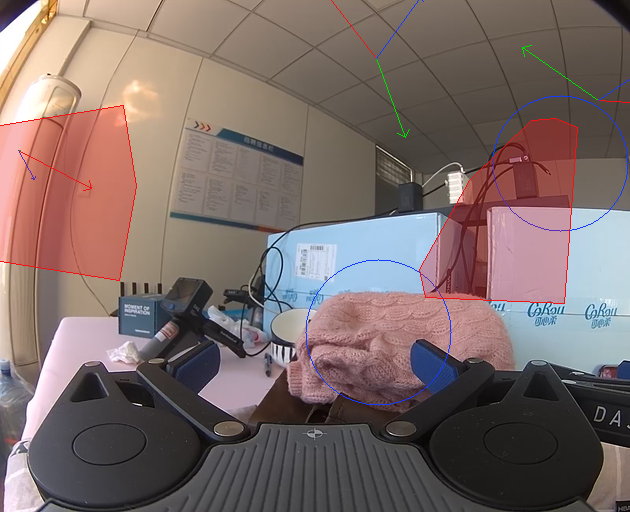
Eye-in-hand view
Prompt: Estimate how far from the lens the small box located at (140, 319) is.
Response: 23.2 inches

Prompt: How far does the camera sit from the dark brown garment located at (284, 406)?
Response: 9.5 inches

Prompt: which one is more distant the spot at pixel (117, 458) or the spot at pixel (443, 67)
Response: the spot at pixel (443, 67)

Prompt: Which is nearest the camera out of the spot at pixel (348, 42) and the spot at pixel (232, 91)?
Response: the spot at pixel (348, 42)

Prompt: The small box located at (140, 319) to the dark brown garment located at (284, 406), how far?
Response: 20.2 inches

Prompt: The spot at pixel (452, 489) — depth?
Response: 1.6 inches

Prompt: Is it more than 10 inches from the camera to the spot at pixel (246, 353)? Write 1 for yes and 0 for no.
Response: 1

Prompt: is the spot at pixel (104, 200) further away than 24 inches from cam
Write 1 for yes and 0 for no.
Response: 1

